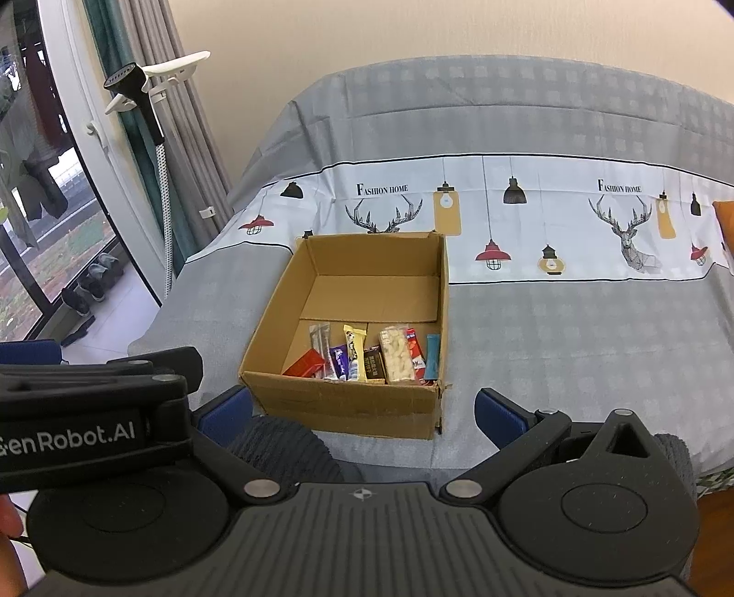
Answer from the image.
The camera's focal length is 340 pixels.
Q1. Need the closer of the spot at pixel (235,132) and the spot at pixel (380,130) to the camera.
[a] the spot at pixel (235,132)
[b] the spot at pixel (380,130)
A1. b

Q2. From this vantage point, how far off is the spot at pixel (554,237)?
[a] 19.2in
[b] 27.2in
A2. b

Q3. Less than 16in between the lens and the spot at pixel (405,193)?
[a] Yes
[b] No
A3. b

Q4. Which object has the greater depth, the spot at pixel (283,132) or the spot at pixel (222,123)?
[a] the spot at pixel (283,132)
[b] the spot at pixel (222,123)
A4. b

Q5. Distance of the spot at pixel (381,440) from the lens?
[a] 32.8in
[b] 11.2in
[c] 19.2in
A5. c

Q6. Find the real distance, not the image one, between the spot at pixel (222,123) and the spot at pixel (405,193).
[a] 17.6in
[b] 29.5in
[c] 49.4in
[d] 82.7in
A6. b

